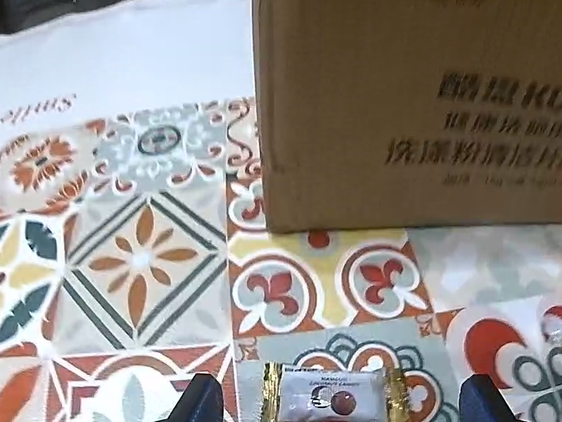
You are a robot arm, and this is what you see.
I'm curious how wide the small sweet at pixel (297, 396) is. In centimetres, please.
Around 1.9cm.

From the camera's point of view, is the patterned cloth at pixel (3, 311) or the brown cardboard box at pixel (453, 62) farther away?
The patterned cloth.

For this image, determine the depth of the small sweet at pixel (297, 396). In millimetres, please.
Around 159mm.

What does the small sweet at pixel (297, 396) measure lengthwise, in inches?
Around 2.2in.

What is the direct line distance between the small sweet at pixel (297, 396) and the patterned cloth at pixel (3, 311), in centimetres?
Around 16.1cm.

